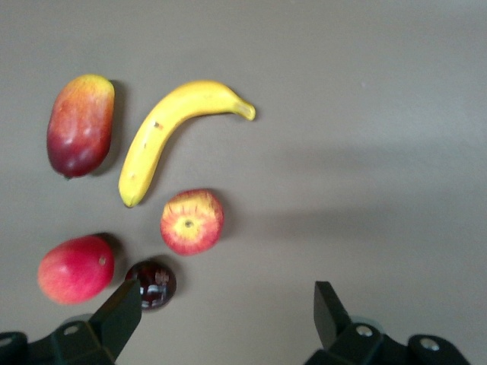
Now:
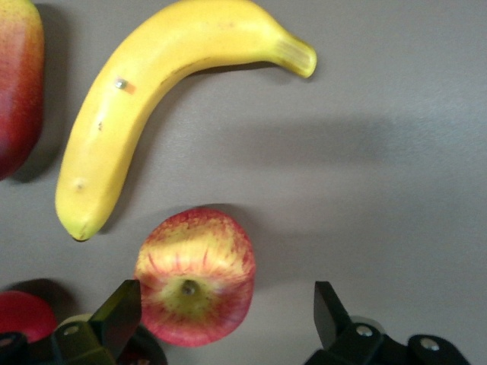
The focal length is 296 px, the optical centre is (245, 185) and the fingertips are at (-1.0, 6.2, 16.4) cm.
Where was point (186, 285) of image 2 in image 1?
[187, 222]
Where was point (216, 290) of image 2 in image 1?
[201, 225]
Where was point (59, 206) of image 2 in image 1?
[121, 187]
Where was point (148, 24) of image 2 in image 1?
[170, 96]
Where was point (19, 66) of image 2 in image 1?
[104, 115]
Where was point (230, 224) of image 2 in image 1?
[209, 195]
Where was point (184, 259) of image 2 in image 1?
[186, 209]
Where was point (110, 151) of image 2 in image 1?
[149, 158]
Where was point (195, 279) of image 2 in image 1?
[191, 219]
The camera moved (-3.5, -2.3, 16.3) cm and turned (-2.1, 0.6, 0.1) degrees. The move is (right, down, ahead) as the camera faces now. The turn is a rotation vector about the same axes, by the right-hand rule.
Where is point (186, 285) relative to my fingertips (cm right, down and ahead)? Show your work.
Match in image 1: (187, 222)
Lens distortion: small
Without the rotation = (187, 222) rotated by (2.1, -0.6, -0.1) degrees = (184, 211)
Shift in y = 211 - 285 = -74 px
Pixels from centre = 211 - 185 = 26 px
Depth = (focal length · move down - pixels from centre · move ahead) / shift = (296 · (-2.3) - 26 · 16.3) / (-74) = (-680.8 - 423.8) / (-74) = -1104.6 / (-74) = 14.9 cm
Right of the camera = (x - centre x) · depth / focal length = (186 - 245) · 14.9 / 296 = -3.0 cm
Down from the camera = (y - centre y) · depth / focal length = (285 - 185) · 14.9 / 296 = 5.0 cm
Offset = (right, down, depth) - fingertips = (-3.0, 5.0, 14.9) - (-1.0, 6.2, 16.4) = (-2.0, -1.2, -1.5) cm
Is that point where the fingertips would close? maybe
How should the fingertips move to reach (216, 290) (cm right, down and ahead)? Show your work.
Match in image 1: (201, 225)
Lens distortion: small
Without the rotation = (201, 225) rotated by (2.1, -0.6, -0.1) degrees = (198, 214)
Shift in y = 214 - 290 = -76 px
Pixels from centre = 214 - 185 = 29 px
Depth = (focal length · move down - pixels from centre · move ahead) / shift = (296 · (-2.3) - 29 · 16.3) / (-76) = (-680.8 - 472.7) / (-76) = -1153.5 / (-76) = 15.2 cm
Right of the camera = (x - centre x) · depth / focal length = (216 - 245) · 15.2 / 296 = -1.5 cm
Down from the camera = (y - centre y) · depth / focal length = (290 - 185) · 15.2 / 296 = 5.4 cm
Offset = (right, down, depth) - fingertips = (-1.5, 5.4, 15.2) - (-1.0, 6.2, 16.4) = (-0.5, -0.8, -1.2) cm
Is that point where the fingertips would close? yes
